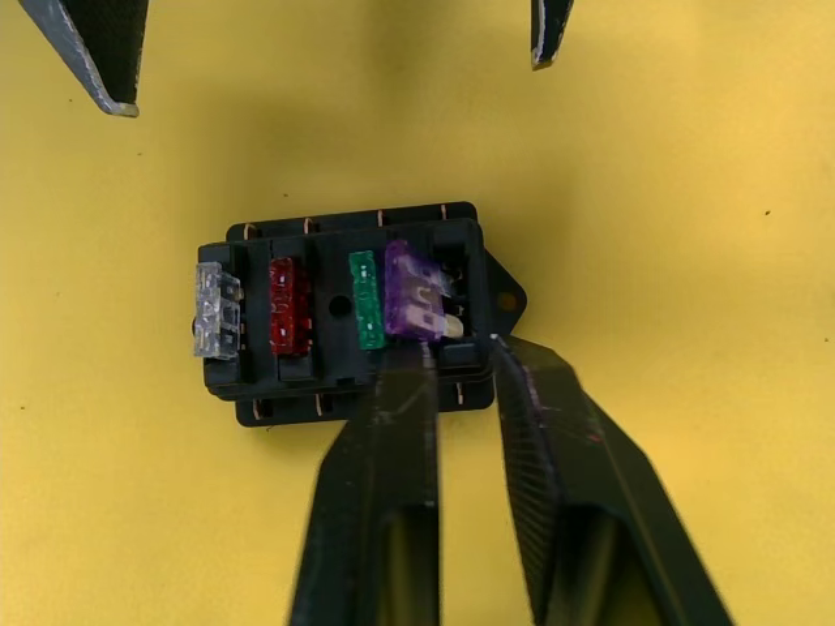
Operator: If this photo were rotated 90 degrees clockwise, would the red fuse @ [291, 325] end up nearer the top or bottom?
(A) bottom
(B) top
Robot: (B) top
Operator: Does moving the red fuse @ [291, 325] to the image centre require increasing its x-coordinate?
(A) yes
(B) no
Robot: (A) yes
